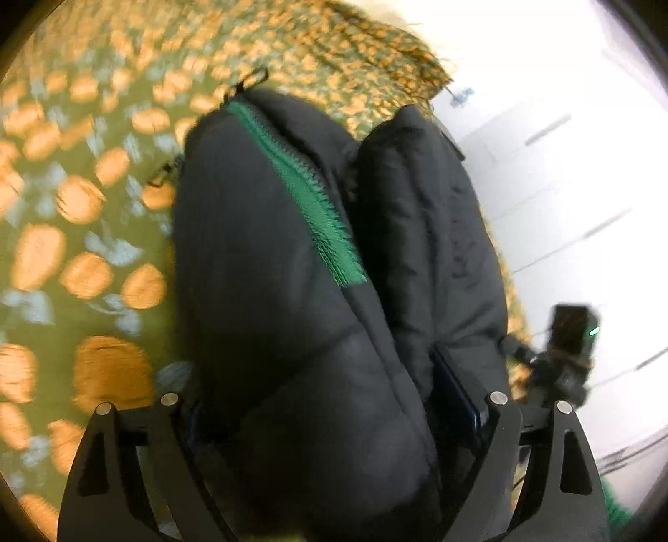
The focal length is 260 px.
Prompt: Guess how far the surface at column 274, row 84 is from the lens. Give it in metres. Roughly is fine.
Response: 0.28 m

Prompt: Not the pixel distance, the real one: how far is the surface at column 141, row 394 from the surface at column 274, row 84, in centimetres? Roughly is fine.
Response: 37 cm

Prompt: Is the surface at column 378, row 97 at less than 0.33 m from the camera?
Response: No

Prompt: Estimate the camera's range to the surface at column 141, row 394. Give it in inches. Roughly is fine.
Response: 3 in

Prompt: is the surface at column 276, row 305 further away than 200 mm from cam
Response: No

